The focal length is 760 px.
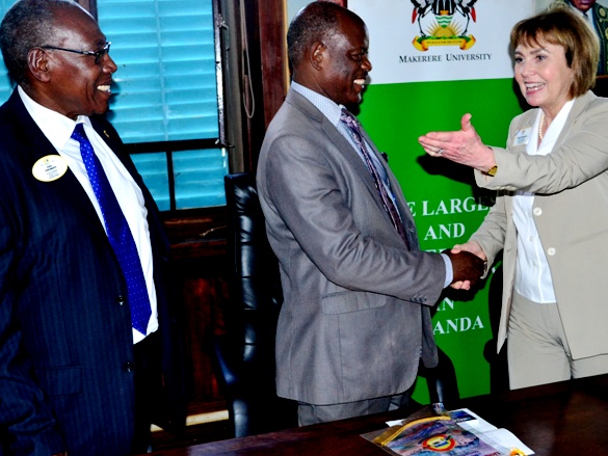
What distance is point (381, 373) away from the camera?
2.23m

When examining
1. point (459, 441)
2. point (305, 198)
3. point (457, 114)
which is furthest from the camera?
point (457, 114)

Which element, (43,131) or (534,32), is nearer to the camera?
(43,131)

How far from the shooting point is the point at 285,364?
7.46 ft

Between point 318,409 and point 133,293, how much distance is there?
2.19 ft

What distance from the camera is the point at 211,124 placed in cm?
376

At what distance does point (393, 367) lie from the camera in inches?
88.6

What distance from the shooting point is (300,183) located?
2.13 m

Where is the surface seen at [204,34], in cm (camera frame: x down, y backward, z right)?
(-93, -366, -48)

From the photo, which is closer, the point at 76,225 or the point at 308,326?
the point at 76,225

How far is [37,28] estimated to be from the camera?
191 cm

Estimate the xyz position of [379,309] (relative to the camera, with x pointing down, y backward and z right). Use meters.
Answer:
(0.24, -2.24, 0.22)

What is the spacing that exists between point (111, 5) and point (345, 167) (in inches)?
72.5

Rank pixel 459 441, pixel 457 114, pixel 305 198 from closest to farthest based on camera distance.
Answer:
1. pixel 459 441
2. pixel 305 198
3. pixel 457 114

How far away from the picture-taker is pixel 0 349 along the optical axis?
1.66 m

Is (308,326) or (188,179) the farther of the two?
(188,179)

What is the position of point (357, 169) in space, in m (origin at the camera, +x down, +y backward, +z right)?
(-0.17, -2.25, 0.16)

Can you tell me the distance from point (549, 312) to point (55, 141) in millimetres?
1516

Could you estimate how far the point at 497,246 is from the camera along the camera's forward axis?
263 centimetres

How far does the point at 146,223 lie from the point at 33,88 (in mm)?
456

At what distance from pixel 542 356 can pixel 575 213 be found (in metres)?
0.46

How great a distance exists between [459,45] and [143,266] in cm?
191

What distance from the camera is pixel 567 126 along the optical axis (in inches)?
93.4
